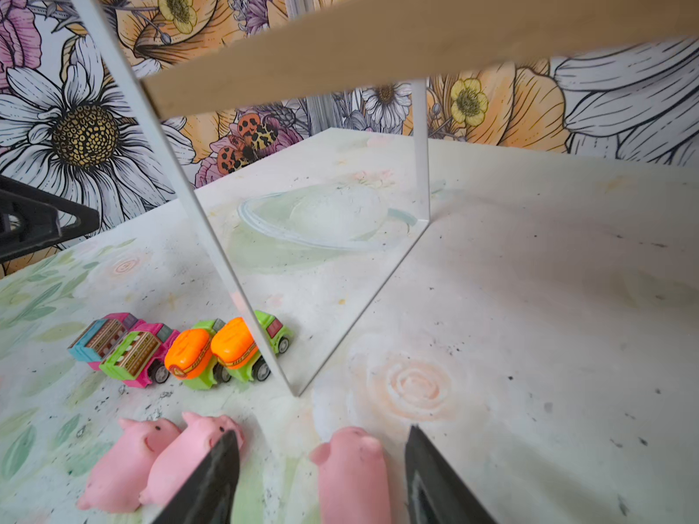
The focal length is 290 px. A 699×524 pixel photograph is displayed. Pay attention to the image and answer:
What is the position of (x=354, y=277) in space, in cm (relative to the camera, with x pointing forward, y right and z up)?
(25.7, 0.3, -1.3)

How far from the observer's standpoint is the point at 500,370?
17.2 cm

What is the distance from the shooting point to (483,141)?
0.454 m

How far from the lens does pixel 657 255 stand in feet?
0.720

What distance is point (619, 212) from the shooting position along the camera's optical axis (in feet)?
0.858

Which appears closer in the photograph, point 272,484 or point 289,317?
point 272,484

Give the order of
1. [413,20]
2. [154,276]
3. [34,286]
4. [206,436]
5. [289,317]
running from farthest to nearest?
[34,286], [154,276], [289,317], [206,436], [413,20]

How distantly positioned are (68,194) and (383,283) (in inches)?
22.59

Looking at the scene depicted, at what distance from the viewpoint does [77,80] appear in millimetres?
437

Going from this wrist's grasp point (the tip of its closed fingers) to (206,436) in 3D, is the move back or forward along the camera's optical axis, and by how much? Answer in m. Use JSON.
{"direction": "forward", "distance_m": 0.046}

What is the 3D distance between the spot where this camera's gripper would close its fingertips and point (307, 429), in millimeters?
79

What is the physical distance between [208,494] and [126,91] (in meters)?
0.108

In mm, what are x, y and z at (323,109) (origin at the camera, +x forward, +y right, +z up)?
(691, -65, 327)

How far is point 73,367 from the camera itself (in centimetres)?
23.1

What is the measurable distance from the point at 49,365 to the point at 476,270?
37.8cm

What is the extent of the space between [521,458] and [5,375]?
41.1 cm

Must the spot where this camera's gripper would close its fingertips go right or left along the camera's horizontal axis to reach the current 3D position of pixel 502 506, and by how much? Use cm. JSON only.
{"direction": "right", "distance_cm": 7.4}

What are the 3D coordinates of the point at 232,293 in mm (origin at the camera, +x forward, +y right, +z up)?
(132, -55, -14)

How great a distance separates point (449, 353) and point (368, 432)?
67 millimetres

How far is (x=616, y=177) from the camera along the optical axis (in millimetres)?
302

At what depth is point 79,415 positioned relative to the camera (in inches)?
7.51

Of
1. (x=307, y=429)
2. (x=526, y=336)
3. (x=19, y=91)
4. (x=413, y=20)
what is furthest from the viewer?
(x=19, y=91)

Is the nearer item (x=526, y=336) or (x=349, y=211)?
(x=526, y=336)

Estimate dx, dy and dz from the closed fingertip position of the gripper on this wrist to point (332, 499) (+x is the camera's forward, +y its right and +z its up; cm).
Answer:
(2.5, 0.3, -3.6)

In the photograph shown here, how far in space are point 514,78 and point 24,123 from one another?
694 mm

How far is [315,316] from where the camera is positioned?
0.747 feet
